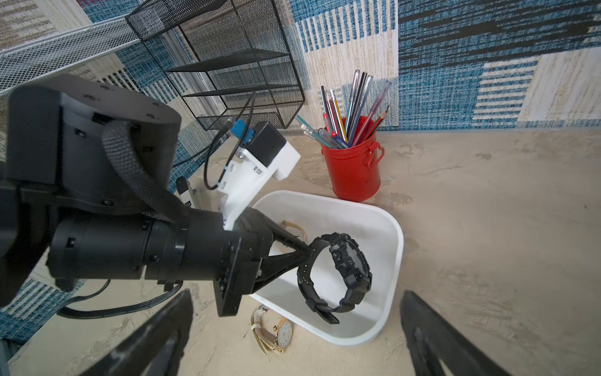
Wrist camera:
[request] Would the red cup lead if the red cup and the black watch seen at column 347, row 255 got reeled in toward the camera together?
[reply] no
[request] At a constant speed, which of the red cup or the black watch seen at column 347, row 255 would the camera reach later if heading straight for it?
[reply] the red cup
